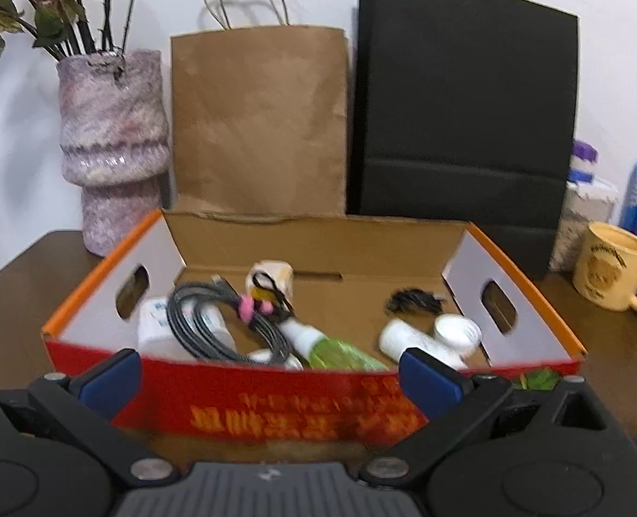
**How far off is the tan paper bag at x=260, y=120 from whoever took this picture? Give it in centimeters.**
About 42.1 centimeters.

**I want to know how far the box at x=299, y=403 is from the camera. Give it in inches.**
About 8.0 inches.

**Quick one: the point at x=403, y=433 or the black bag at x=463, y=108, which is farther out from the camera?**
The black bag at x=463, y=108.

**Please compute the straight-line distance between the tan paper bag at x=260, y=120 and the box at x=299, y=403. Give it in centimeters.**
About 32.0 centimeters.

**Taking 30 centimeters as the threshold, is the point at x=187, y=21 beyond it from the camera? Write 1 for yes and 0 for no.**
1

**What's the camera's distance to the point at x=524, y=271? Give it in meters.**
About 0.451 meters.

